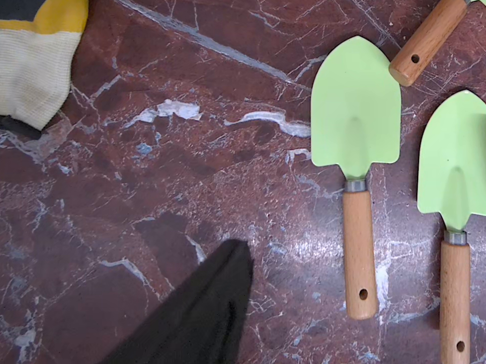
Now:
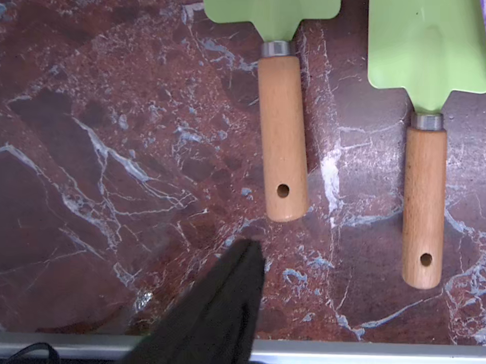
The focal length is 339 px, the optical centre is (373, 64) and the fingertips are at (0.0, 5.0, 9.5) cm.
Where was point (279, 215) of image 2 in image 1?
[360, 314]
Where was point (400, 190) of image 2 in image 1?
[433, 291]
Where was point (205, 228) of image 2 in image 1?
[278, 329]
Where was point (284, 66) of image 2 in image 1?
[363, 199]
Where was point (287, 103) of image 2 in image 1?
[366, 226]
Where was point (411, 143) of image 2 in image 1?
[447, 254]
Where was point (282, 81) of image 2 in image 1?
[362, 210]
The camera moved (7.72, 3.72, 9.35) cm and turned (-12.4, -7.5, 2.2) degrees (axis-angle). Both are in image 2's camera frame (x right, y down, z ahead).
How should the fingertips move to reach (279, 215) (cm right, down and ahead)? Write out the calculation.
In image 1: (360, 314)
Lens distortion: small
Without the rotation = (360, 314) rotated by (12.4, 7.5, -2.2) degrees = (411, 215)
Disparity in x = 411 - 279 = 132 px
Pixels from centre = 411 - 373 = 38 px
Depth = (focal length * move right - pixels from centre * move ahead) / disparity = (339 * 7.72 - 38 * 9.35) / 132 = (2617.08 - 355.3) / 132 = 2261.78 / 132 = 17.1 cm
Right of the camera: about -4.8 cm
Down from the camera: about 7.2 cm
From the fingertips = (right, down, depth) - fingertips = (-4.8, 7.2, 17.1) - (0.0, 5.0, 9.5) = (-4.8, 2.2, 7.6) cm
Would closing now pinch that exact spot? no
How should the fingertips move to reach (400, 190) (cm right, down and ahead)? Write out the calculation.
In image 1: (433, 291)
Lens distortion: small
Without the rotation = (433, 291) rotated by (12.4, 7.5, -2.2) degrees = (478, 199)
Disparity in x = 478 - 400 = 78 px
Pixels from centre = 478 - 373 = 105 px
Depth = (focal length * move right - pixels from centre * move ahead) / disparity = (339 * 7.72 - 105 * 9.35) / 78 = (2617.08 - 981.75) / 78 = 1635.33 / 78 = 21.0 cm
Right of the camera: about 1.7 cm
Down from the camera: about 7.4 cm
From the fingertips = (right, down, depth) - fingertips = (1.7, 7.4, 21.0) - (0.0, 5.0, 9.5) = (1.7, 2.4, 11.5) cm
Would closing now pinch that exact spot? no
